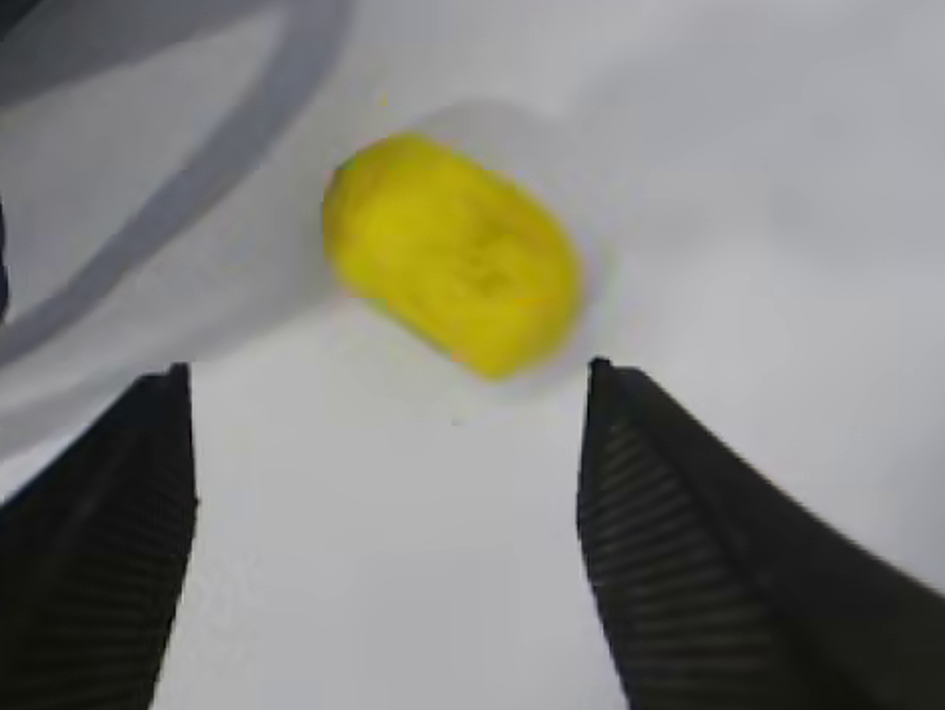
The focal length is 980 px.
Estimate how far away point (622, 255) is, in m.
0.26
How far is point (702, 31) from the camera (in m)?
0.25
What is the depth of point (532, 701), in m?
0.26
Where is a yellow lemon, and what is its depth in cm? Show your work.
Position in the image: (434, 237)
Edge pixels: (338, 174), (569, 328)
Size in the image = √((569 − 338)² + (328 − 174)²) = 278 px
True size ≈ 6.7 cm
Distance = focal length × true size ÷ size in the image = 980 × 6.7 ÷ 278 = 23.6 cm
